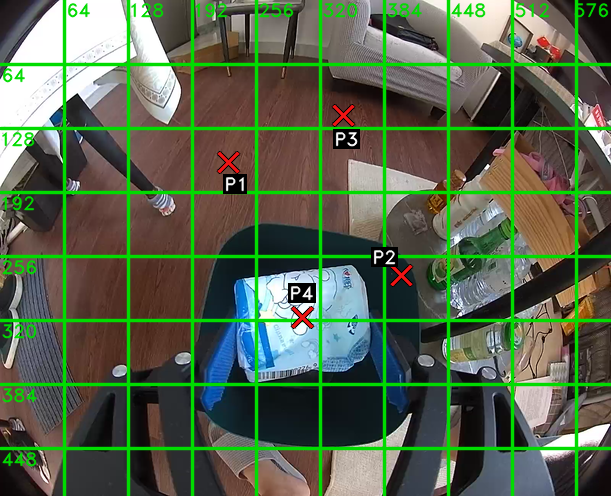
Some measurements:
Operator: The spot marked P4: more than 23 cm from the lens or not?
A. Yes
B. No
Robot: B. No
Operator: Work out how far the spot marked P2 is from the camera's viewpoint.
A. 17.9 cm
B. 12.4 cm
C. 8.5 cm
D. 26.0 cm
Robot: D. 26.0 cm
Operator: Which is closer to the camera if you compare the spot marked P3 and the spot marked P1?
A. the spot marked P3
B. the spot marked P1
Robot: B. the spot marked P1
